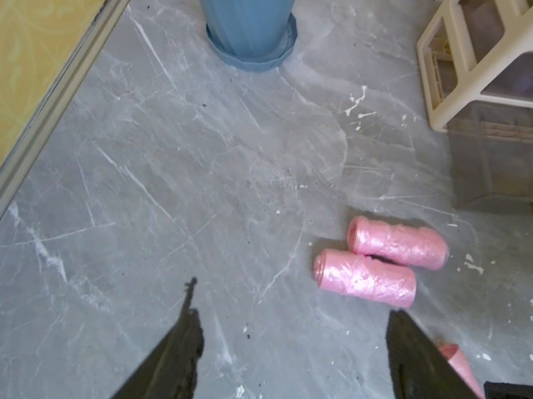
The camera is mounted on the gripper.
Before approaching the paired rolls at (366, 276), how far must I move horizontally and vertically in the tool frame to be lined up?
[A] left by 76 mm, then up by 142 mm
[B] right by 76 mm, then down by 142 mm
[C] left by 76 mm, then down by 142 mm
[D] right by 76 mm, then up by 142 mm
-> B
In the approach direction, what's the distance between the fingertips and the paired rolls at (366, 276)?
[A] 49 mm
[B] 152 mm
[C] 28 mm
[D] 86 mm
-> B
